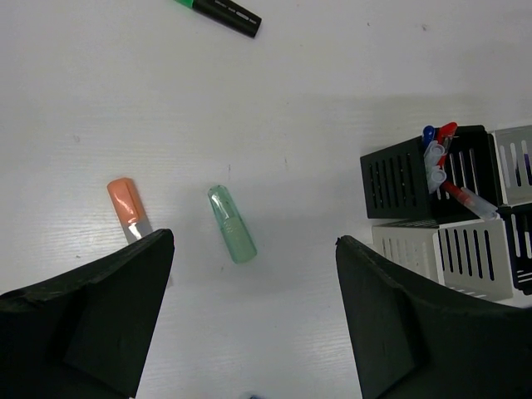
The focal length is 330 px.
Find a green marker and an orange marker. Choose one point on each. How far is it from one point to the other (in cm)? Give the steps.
Green marker: pixel (232, 224), depth ≈ 33.8 cm
Orange marker: pixel (127, 208), depth ≈ 31.3 cm
Difference in the image plane ≈ 10.0 cm
Depth difference = 33.8 − 31.3 = 2.5 cm
Distance = √(difference in the image plane² + depth difference²) = √(10.0² + 2.5²) = 10.3 cm
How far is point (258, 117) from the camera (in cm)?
36.4
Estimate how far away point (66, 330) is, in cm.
7.2
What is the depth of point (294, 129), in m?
0.373
